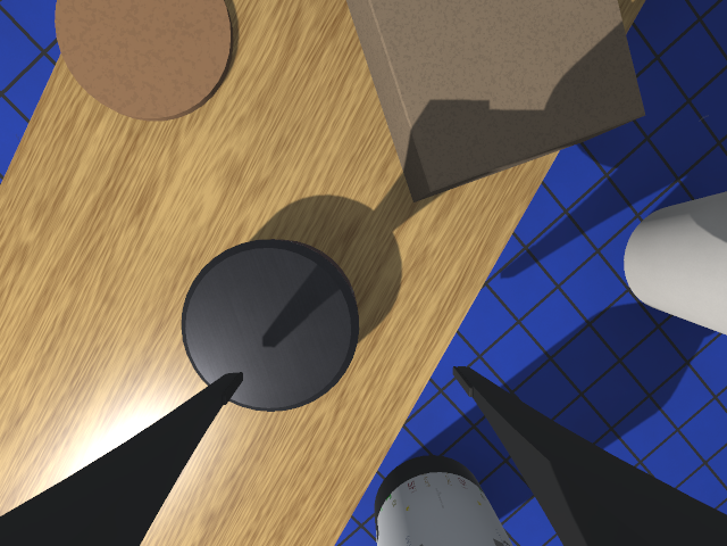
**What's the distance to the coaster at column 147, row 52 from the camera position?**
164 mm

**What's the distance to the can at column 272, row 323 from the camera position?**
150 mm

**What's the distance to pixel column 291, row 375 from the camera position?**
152 mm

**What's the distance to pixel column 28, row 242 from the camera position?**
174 mm

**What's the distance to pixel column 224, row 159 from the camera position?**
175 mm

